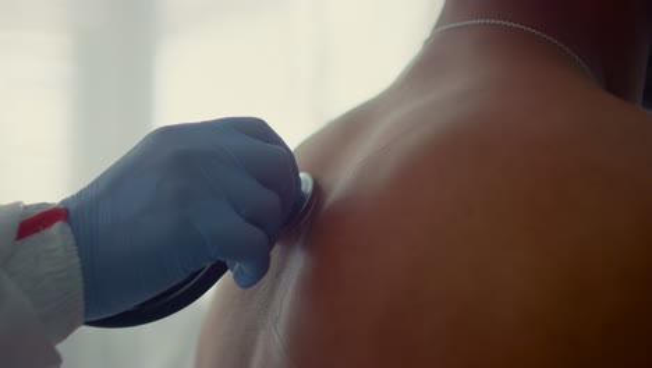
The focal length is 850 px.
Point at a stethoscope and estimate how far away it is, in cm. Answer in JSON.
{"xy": [197, 279], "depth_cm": 53.2}
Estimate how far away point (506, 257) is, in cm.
43.5
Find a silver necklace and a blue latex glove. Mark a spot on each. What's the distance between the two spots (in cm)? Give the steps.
Silver necklace: at (527, 29), depth ≈ 58.1 cm
Blue latex glove: at (181, 209), depth ≈ 50.0 cm
Offset in the image plane ≈ 25.2 cm
Depth offset = 58.1 − 50.0 = 8.1 cm
Distance = √(offset in the image plane² + depth offset²) = √(25.2² + 8.1²) = 26.5 cm
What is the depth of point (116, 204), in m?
0.504
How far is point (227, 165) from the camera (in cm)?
52.4
